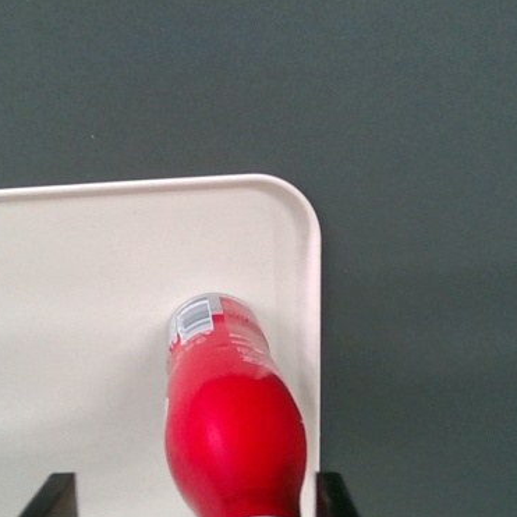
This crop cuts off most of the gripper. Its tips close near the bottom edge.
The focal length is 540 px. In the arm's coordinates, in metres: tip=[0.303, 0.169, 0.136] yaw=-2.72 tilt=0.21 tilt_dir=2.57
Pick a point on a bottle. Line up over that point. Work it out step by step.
Bottle: pixel (233, 441)
Spot straight below the gripper: (187, 478)
Offset right in the picture: about 0.014 m
Offset up in the picture: about 0.010 m
Picture right, in the arm's axes = (cos(yaw), sin(yaw)) = (cos(-2.72), sin(-2.72)) = (-0.912, -0.409)
Picture up, in the arm's axes = (-sin(yaw), cos(yaw)) = (0.409, -0.912)
Move = offset right * picture right + offset up * picture up = 0.014 * (-0.912, -0.409) + 0.010 * (0.409, -0.912) = (-0.009, -0.015) m
Target = tip + move = (0.303, 0.169) + (-0.009, -0.015) = (0.294, 0.154) m
Length of the move = sqrt((-0.009)^2 + (-0.015)^2) = 0.017 m
Lined up before the move (within 0.02 m)? 0.017 < 0.02, so yes
